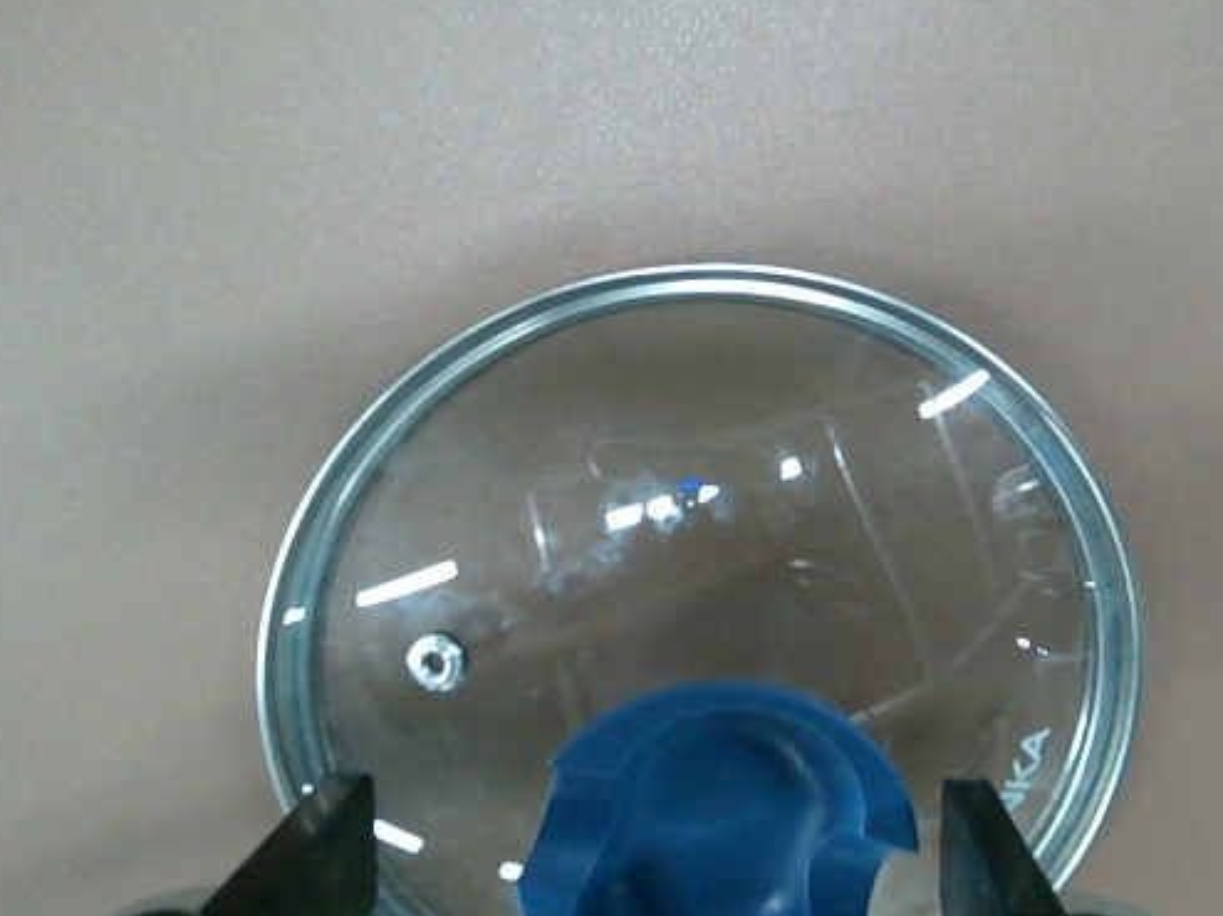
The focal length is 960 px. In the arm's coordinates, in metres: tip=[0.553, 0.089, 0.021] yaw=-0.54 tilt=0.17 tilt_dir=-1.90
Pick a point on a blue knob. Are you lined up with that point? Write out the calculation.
Blue knob: pixel (731, 857)
Where the gripper would land: (663, 796)
Error right in the picture ≈ 0.011 m
Error up in the picture ≈ 0.003 m
Picture right, in the arm's axes = (cos(yaw), sin(yaw)) = (cos(-0.54), sin(-0.54)) = (0.858, -0.514)
Picture up, in the arm's axes = (-sin(yaw), cos(yaw)) = (0.514, 0.858)
Move = error right × picture right + error up × picture up = 0.011 × (0.858, -0.514) + 0.003 × (0.514, 0.858) = (0.011, -0.003) m
Target = tip + move = (0.553, 0.089) + (0.011, -0.003) = (0.564, 0.086) m
Distance to move = √(0.011² + (-0.003)²) = 0.011 m
Lined up (within 0.02 m)? 0.011 < 0.02, so yes
